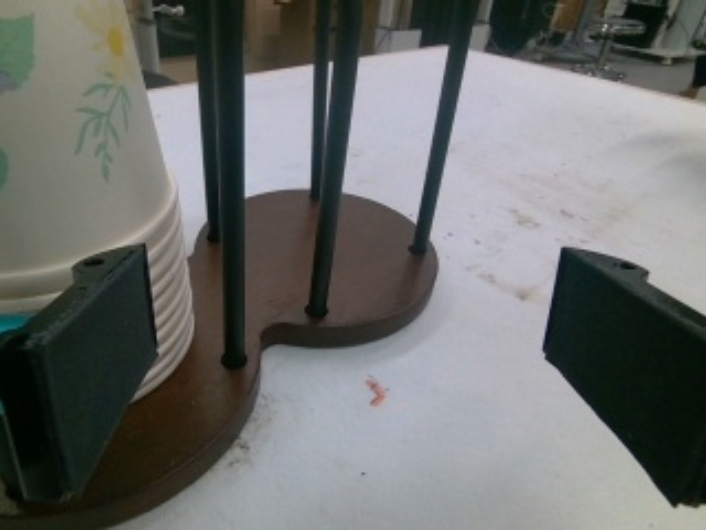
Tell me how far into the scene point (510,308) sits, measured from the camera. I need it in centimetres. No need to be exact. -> around 21 cm
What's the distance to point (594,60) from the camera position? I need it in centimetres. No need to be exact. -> around 349 cm
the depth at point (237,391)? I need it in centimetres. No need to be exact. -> around 14 cm
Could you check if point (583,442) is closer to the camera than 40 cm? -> yes
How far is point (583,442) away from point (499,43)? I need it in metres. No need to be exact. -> around 3.79 m
